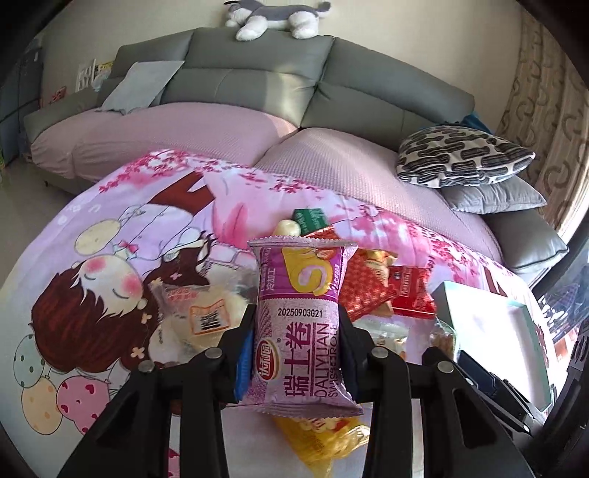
The depth of the point at (397, 114) is 76 cm.
In the comparison between the point at (469, 331) and the point at (364, 381), the closer to the camera is the point at (364, 381).
The point at (374, 289) sits 20 cm from the camera.
From the look of it, the point at (109, 171) is 47 cm from the camera.
